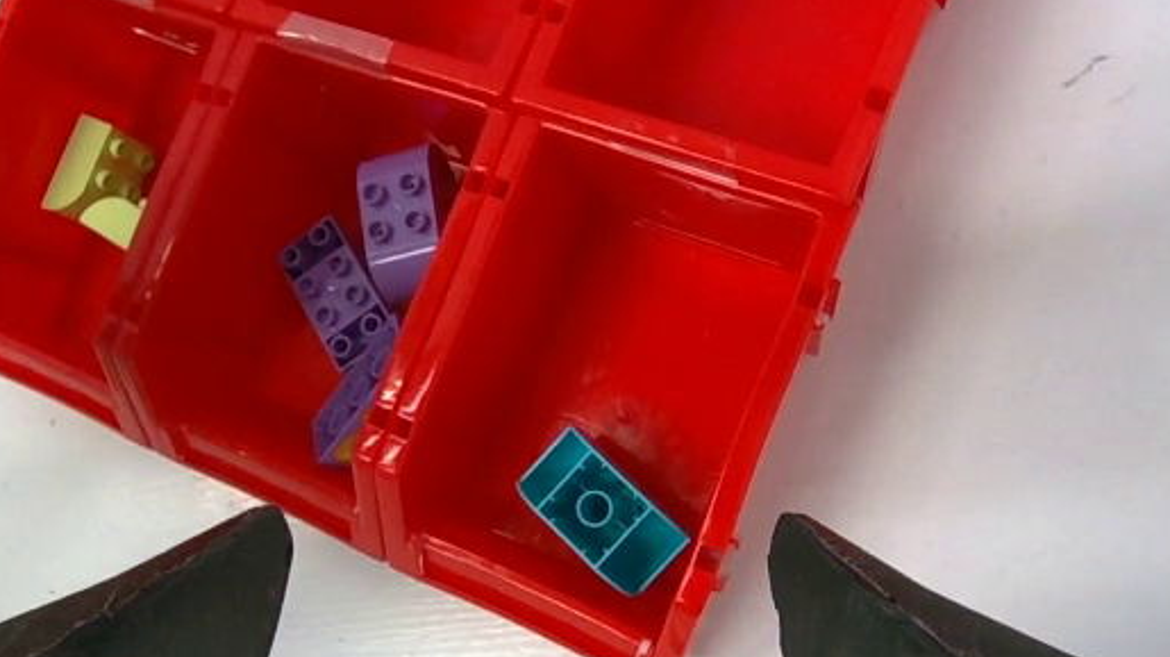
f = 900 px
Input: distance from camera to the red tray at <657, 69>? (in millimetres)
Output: 372 mm.
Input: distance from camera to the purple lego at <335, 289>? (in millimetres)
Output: 381 mm.
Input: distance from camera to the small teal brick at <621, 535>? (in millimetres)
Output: 330 mm.
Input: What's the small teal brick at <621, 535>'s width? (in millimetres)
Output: 34 mm.
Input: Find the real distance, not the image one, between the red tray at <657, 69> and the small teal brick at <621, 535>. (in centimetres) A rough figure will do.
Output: 19 cm.
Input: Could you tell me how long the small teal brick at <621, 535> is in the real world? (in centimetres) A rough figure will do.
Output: 6 cm.
